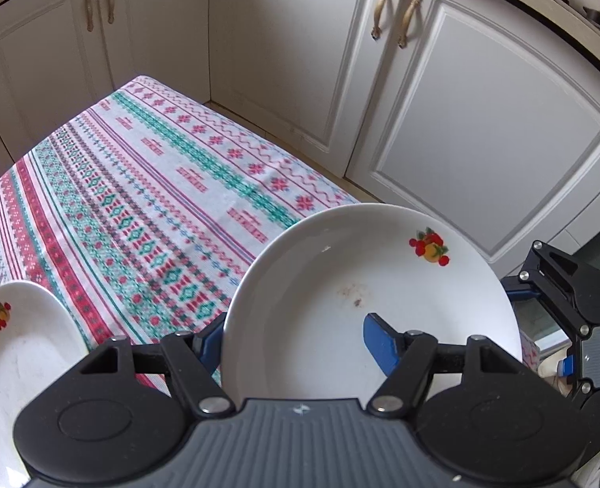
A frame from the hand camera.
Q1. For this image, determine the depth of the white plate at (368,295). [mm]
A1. Looks like 161 millimetres.

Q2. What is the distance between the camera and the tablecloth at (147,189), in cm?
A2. Close to 23.3 centimetres.

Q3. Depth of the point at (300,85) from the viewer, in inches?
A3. 29.3 inches or so.

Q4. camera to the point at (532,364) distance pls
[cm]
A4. About 18.9 centimetres from the camera.

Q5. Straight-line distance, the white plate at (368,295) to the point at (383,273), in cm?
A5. Just about 1.7 centimetres.

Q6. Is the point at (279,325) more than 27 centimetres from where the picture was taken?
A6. No.

